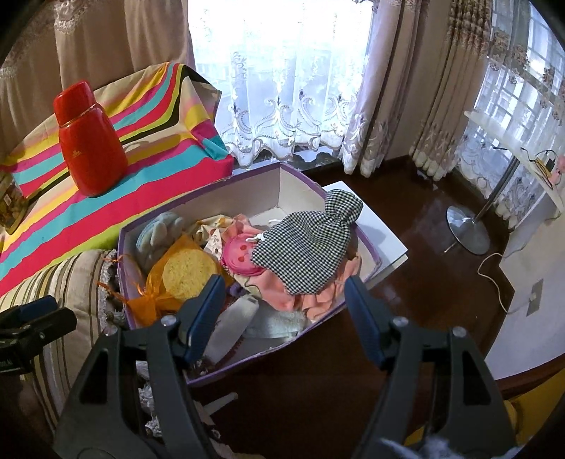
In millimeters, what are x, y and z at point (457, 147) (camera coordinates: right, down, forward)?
(1135, -480, 1039)

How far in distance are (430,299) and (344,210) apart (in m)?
0.917

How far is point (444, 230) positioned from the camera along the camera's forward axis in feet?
3.624

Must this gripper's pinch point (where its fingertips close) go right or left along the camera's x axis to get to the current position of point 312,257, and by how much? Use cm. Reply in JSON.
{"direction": "right", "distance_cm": 3.3}

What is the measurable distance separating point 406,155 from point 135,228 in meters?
1.700

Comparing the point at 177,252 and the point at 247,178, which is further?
the point at 247,178

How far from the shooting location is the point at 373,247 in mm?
261

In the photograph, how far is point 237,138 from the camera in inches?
38.14

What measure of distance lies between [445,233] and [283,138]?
1123 millimetres

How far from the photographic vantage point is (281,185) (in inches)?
15.80

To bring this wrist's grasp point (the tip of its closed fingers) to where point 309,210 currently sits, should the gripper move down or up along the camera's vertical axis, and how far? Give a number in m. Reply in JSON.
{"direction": "up", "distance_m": 0.053}

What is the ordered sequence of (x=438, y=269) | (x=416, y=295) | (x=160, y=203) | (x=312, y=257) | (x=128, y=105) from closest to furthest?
(x=312, y=257)
(x=160, y=203)
(x=128, y=105)
(x=416, y=295)
(x=438, y=269)

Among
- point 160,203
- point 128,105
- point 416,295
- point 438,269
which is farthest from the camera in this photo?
point 438,269

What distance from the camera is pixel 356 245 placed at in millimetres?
290

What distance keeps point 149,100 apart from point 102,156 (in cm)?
39.7

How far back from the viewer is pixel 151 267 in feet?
0.923

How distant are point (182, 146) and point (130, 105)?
414 millimetres

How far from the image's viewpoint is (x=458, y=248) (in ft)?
3.334

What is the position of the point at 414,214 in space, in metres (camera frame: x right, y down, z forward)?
(0.790, -0.032, 1.173)

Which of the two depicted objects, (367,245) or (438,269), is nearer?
(367,245)

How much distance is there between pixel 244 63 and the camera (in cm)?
67.8

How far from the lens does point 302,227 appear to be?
11.27 inches

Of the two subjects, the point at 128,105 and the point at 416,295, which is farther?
the point at 416,295

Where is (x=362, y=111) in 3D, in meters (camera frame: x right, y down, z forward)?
(0.373, -0.527, 0.919)

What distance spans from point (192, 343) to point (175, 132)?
0.523 m

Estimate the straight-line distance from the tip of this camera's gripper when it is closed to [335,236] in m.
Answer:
0.147

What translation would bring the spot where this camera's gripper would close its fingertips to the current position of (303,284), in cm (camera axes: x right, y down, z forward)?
(2.1, 4.3, 13.2)
